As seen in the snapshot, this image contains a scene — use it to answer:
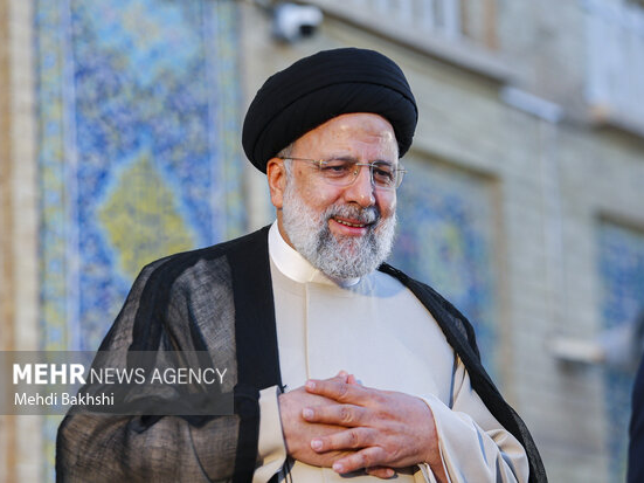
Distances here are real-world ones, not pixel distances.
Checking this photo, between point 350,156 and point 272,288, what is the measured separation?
0.39 metres

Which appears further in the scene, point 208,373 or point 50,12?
point 50,12

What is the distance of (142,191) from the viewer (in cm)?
1419

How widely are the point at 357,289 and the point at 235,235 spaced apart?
8103mm

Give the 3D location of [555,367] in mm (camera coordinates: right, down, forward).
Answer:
(1514, 817, 18689)

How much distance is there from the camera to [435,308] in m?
6.97

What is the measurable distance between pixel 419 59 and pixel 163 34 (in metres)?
3.14

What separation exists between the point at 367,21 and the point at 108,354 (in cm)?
1078

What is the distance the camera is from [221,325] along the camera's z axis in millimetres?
6266

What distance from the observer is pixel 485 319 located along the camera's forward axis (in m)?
18.0

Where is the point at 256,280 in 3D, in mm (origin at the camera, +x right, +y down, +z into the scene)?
(-150, 88, 6613)

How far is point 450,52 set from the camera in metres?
17.8

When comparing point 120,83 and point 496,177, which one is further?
point 496,177

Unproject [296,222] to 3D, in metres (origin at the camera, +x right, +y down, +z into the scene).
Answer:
(-0.06, -0.04, 6.70)

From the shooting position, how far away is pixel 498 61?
60.7 feet

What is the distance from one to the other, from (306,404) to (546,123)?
1367cm

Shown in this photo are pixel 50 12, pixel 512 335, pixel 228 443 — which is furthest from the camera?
pixel 512 335

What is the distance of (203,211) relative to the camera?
48.3 ft

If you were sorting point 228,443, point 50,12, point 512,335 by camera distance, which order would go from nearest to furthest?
1. point 228,443
2. point 50,12
3. point 512,335

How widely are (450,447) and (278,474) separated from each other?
0.39 meters

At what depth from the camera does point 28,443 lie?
12.8 m

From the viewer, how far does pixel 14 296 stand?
1295cm

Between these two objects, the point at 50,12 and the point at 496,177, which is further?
the point at 496,177
